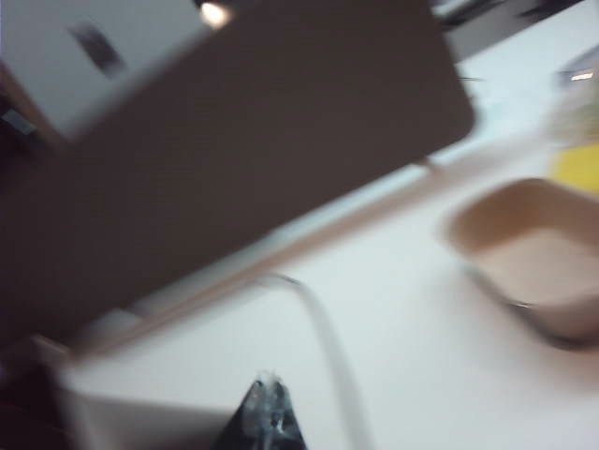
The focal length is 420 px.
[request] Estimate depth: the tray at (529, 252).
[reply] It's 14.8 inches away.
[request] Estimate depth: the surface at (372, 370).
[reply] It's 13.8 inches away.
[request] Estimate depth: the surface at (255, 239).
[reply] It's 30.3 inches away.
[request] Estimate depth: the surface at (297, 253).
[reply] It's 24.7 inches away.
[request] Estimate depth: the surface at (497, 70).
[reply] It's 34.9 inches away.
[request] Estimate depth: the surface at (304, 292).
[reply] It's 20.4 inches away.
